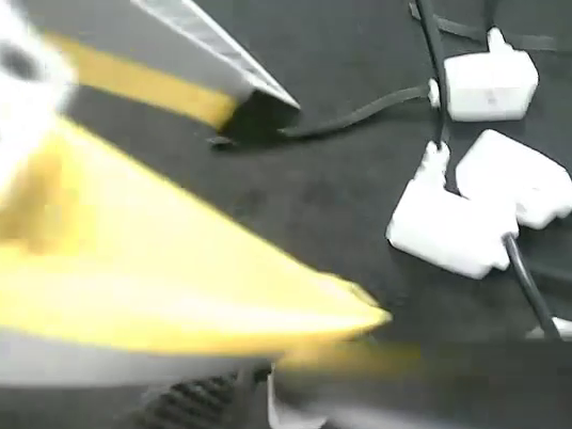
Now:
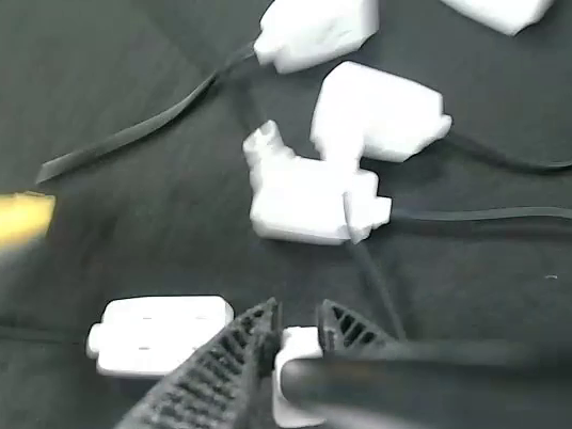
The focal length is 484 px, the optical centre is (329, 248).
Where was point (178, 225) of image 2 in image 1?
[320, 215]
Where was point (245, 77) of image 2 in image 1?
[408, 115]
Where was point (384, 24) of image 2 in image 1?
[539, 107]
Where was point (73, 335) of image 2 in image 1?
hidden
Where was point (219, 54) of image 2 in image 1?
[389, 92]
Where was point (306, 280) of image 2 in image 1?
[420, 295]
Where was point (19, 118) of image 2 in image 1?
hidden
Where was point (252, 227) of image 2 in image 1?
[385, 232]
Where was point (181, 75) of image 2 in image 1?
[354, 99]
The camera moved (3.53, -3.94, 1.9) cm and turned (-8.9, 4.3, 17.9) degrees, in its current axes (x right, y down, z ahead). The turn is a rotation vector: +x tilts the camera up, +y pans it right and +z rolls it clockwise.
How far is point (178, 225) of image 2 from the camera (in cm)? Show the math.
In image 1: (320, 215)
Lens distortion: small
With the camera's turn undone = (320, 215) rotated by (8.9, -4.3, -17.9) degrees = (262, 149)
Shift in x = 262 - 178 = 84 px
Pixels from centre = 262 - 329 = -67 px
Depth = (focal length · move right - pixels from centre · move ahead) / shift = (484 · 3.53 - (-67) · 1.9) / 84 = (1708.52 - (-127.3)) / 84 = 1835.82 / 84 = 21.9 cm
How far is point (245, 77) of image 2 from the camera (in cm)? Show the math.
In image 1: (408, 115)
Lens distortion: small
With the camera's turn undone = (408, 115) rotated by (8.9, -4.3, -17.9) degrees = (316, 19)
Shift in x = 316 - 245 = 71 px
Pixels from centre = 316 - 329 = -13 px
Depth = (focal length · move right - pixels from centre · move ahead) / shift = (484 · 3.53 - (-13) · 1.9) / 71 = (1708.52 - (-24.7)) / 71 = 1733.22 / 71 = 24.4 cm
